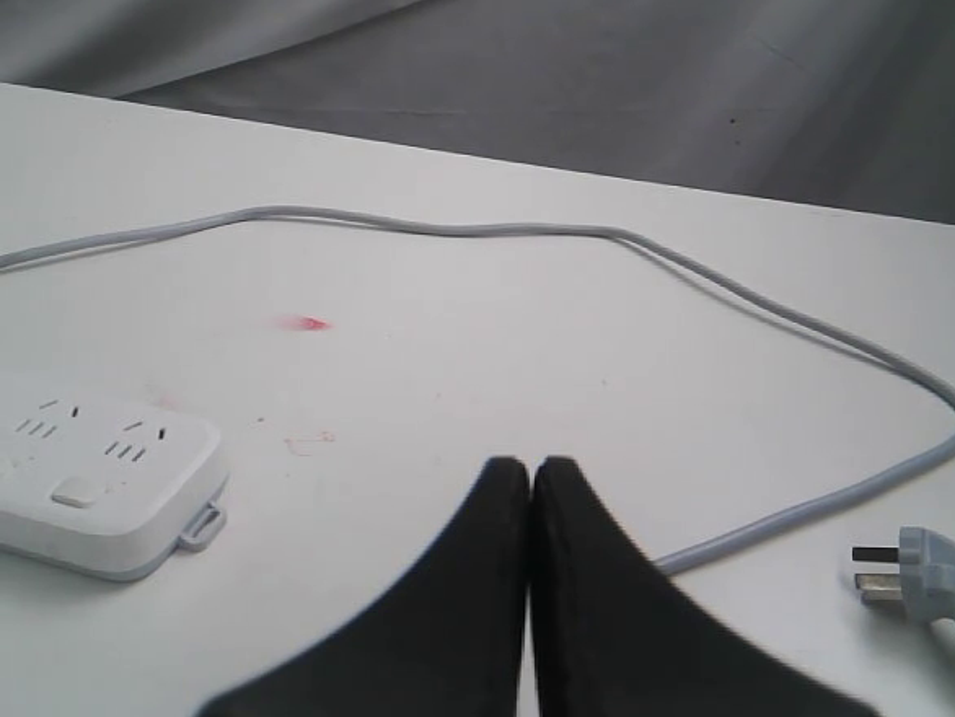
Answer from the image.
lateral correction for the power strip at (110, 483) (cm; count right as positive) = -15.9
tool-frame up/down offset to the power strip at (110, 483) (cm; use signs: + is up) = -9.2
